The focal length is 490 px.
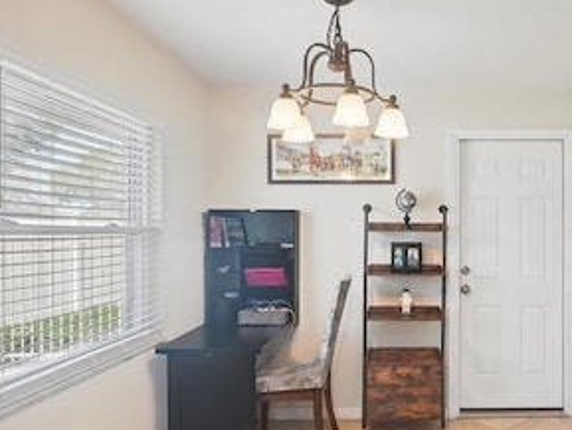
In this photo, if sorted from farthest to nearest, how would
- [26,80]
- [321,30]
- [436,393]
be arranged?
[436,393] → [321,30] → [26,80]

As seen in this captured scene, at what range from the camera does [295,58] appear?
9.82 ft

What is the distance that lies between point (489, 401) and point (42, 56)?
3.24 meters

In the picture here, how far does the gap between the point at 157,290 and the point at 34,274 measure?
884mm

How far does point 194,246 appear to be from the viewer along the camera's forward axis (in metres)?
3.50

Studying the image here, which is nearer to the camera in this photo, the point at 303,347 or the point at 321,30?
the point at 321,30

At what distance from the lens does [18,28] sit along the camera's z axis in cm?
206

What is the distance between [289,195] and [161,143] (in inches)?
37.1

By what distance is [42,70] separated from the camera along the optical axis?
85.1 inches

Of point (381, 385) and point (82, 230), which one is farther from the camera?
point (381, 385)

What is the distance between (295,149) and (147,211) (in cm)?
112

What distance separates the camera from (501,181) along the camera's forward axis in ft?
10.7

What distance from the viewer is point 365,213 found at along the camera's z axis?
3.42 m

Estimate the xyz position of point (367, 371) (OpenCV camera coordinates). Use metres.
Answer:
(0.56, 1.04, 3.18)

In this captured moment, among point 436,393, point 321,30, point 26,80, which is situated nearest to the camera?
point 26,80

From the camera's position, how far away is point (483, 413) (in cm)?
327

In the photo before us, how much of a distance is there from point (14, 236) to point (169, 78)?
1405mm

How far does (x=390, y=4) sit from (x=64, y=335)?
6.61 ft

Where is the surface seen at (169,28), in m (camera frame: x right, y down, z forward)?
(-0.54, -0.94, 2.75)

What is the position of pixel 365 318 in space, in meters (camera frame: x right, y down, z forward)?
(0.57, 0.71, 3.32)

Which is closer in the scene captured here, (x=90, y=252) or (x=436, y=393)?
(x=90, y=252)

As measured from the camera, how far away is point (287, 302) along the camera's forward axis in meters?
3.49

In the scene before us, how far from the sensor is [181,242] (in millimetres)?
3321
